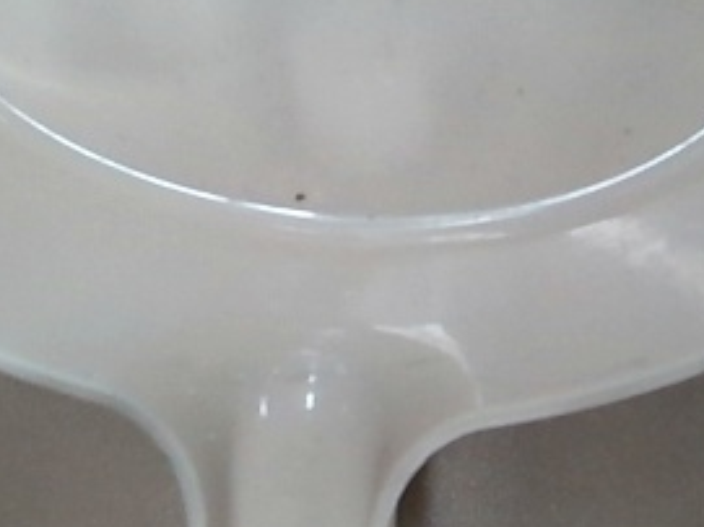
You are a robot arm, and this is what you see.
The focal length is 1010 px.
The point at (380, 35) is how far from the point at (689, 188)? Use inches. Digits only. 2.5
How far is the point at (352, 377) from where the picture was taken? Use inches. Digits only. 6.8
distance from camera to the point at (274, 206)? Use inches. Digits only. 7.9
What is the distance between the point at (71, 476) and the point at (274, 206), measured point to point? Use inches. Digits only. 3.0
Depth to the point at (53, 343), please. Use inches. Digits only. 6.3
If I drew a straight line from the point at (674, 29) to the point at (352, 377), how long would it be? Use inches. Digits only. 3.4
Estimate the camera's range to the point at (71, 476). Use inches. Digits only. 8.7
